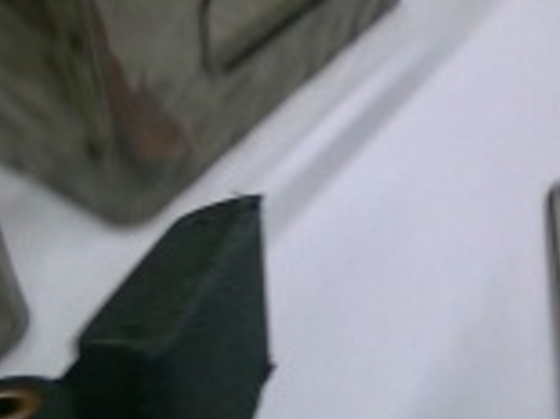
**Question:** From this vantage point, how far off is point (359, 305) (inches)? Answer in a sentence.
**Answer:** Relative to the camera, point (359, 305) sits at a depth of 8.2 inches.

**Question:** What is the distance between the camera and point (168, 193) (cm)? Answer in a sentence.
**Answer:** Point (168, 193) is at a depth of 22.6 centimeters.

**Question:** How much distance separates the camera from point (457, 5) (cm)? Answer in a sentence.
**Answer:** Along the camera's viewing axis, point (457, 5) is 30.1 centimeters out.

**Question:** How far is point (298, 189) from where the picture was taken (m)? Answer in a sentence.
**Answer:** In this image, the depth of point (298, 189) is roughly 0.235 meters.

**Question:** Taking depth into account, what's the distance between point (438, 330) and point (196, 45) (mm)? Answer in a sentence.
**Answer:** The straight-line distance between point (438, 330) and point (196, 45) is 96 millimeters.

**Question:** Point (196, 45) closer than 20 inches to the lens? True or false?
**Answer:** True

